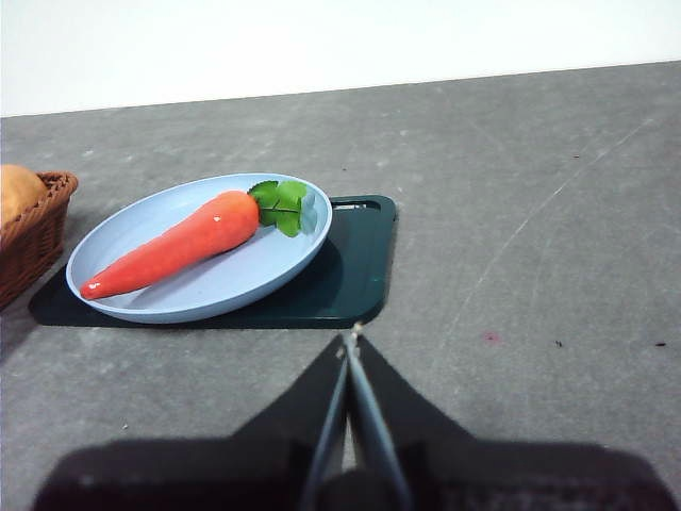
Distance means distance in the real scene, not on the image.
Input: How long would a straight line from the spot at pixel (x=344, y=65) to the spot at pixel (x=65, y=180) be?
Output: 44.6 centimeters
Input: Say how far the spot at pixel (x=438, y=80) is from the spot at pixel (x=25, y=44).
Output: 65.6 centimeters
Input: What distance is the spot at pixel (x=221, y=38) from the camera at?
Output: 71.9 centimeters
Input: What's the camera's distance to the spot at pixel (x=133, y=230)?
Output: 41.0 centimeters
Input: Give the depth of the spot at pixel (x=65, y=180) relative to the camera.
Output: 40.8 centimeters
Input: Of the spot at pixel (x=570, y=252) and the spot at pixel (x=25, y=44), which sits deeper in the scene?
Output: The spot at pixel (x=25, y=44)
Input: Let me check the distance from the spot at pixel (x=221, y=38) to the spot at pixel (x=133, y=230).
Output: 43.2 centimeters
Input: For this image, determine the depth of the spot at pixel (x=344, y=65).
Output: 71.8 centimeters
